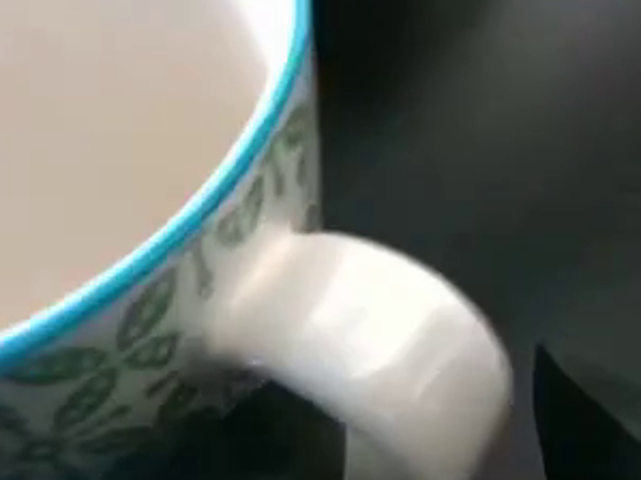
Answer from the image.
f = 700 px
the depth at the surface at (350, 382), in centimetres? 7.5
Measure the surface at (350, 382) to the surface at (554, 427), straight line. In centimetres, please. 3.5
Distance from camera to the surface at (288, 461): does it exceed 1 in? Yes.
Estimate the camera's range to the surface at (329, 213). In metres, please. 0.185
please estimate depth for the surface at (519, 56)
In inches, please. 8.4
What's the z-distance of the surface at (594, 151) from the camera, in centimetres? 19.0
